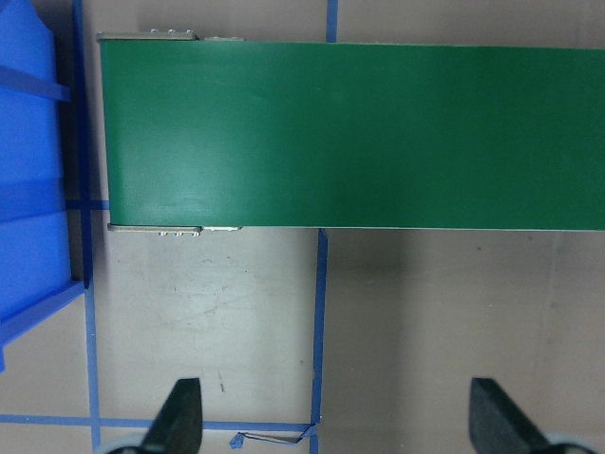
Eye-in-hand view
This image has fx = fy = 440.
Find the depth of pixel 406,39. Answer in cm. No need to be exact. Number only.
42

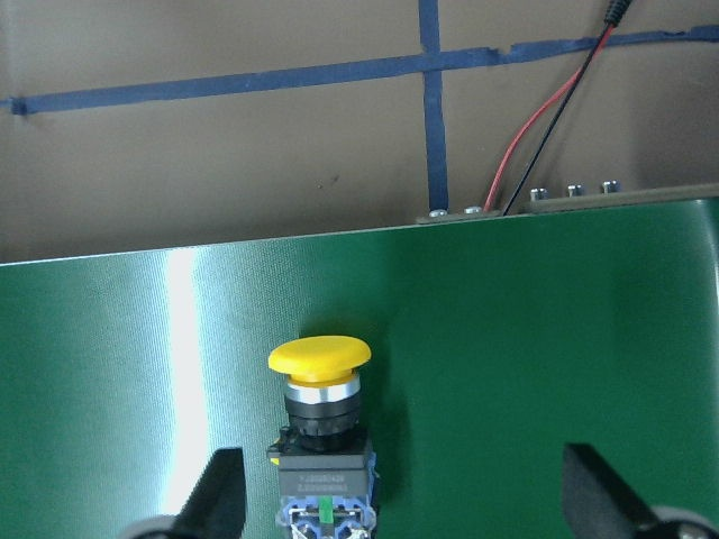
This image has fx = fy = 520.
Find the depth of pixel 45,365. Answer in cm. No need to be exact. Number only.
23

